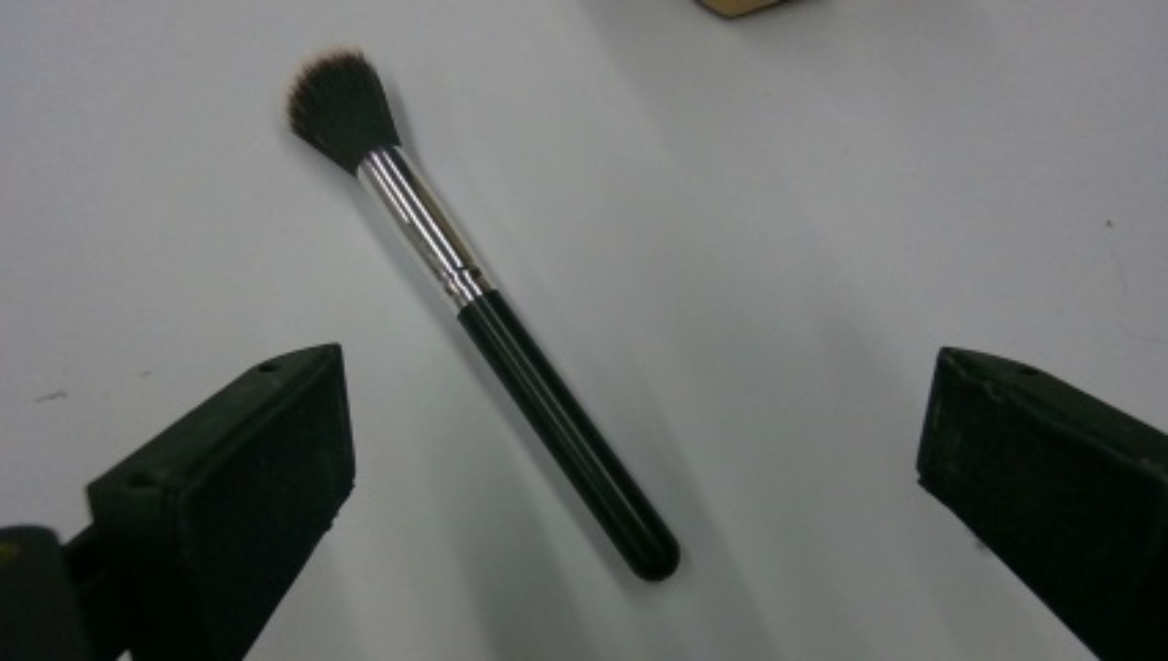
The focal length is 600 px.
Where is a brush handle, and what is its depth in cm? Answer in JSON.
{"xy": [621, 510], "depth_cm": 12.7}
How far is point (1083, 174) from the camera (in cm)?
18.2
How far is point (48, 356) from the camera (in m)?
0.136
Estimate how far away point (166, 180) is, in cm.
15.2
